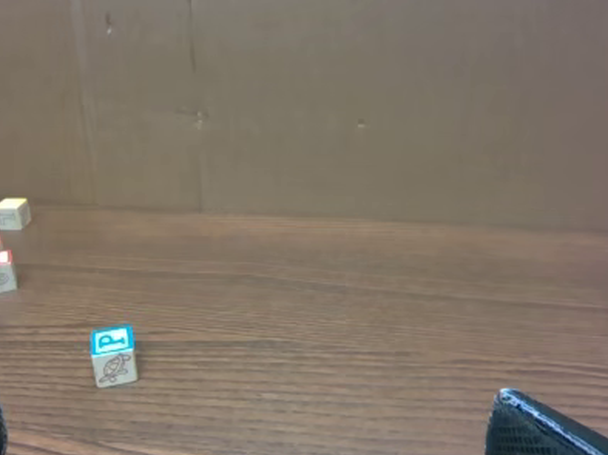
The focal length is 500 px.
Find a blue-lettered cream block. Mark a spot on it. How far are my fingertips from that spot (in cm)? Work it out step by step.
Where the fingertips would meet: pixel (241, 416), depth ≈ 9.5 cm
Blue-lettered cream block: pixel (111, 341), depth ≈ 36.6 cm
Forward = object depth − fingertip depth = 36.6 − 9.5 = 27.1 cm
Right of the fingertips ≈ -9.5 cm
Down from the fingertips ≈ 4.5 cm
Straight-line distance = √(forward² + right² + down²) = √(27.1² + (-9.5)² + 4.5²) = 29.1 cm
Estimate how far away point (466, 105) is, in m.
0.538
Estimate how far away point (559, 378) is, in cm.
36.4
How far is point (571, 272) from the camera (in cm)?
49.8
